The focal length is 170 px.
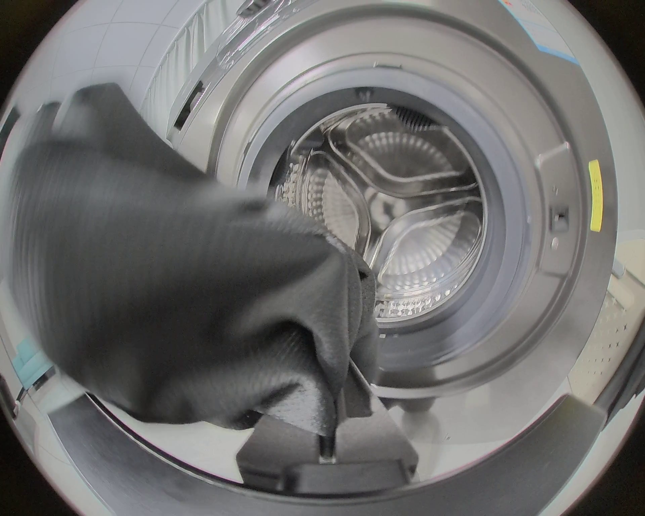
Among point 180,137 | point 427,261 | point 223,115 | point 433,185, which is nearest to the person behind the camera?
point 223,115

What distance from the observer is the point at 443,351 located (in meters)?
0.153

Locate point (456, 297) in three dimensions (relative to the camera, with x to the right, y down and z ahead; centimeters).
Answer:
(17.4, 5.2, 19.0)

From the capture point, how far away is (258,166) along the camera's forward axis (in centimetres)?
19.1

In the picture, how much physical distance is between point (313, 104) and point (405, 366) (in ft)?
0.995

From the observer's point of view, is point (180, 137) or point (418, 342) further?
point (180, 137)

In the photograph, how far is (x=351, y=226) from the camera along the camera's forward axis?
1.544 ft

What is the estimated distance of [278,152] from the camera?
0.195 m

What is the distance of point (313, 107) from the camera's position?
0.138 meters

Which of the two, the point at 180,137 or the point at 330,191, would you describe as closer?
the point at 180,137

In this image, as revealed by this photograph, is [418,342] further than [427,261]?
No

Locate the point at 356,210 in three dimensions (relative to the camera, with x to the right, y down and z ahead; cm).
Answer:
(8.6, -12.1, 43.4)

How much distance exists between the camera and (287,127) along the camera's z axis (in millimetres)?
158

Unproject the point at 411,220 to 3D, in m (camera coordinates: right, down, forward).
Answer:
(0.212, -0.089, 0.385)

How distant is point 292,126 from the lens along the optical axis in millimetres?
160

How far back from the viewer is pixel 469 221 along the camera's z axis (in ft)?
1.095

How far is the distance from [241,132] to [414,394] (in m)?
0.416

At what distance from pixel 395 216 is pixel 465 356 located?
32.8 cm

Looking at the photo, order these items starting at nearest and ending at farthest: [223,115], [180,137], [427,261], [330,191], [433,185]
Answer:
1. [223,115]
2. [180,137]
3. [433,185]
4. [427,261]
5. [330,191]

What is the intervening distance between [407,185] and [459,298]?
0.275 meters

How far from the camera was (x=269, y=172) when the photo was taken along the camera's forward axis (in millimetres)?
216

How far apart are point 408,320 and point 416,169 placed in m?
0.323

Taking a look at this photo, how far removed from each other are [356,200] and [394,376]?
37.9 cm
